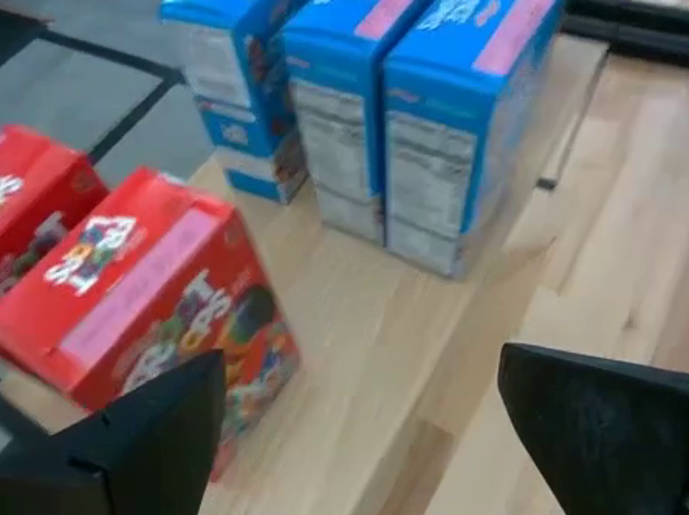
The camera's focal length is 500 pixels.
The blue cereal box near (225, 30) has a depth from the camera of 21 cm.
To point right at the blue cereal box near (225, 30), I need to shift 5 cm to the left and 8 cm up.
